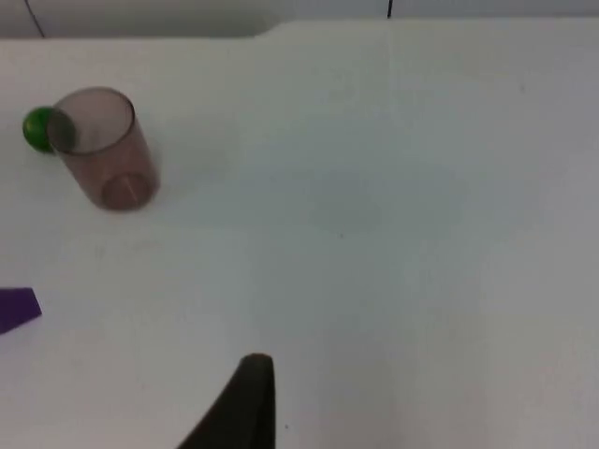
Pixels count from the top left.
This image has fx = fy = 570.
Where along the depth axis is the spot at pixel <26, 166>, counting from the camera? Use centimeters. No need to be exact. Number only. 55
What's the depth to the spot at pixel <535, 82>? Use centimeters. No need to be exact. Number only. 60
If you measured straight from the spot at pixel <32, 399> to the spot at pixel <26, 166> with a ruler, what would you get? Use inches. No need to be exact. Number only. 9
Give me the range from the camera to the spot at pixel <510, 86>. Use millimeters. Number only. 596
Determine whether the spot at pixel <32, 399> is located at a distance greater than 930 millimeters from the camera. No
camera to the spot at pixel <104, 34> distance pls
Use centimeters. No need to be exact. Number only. 69
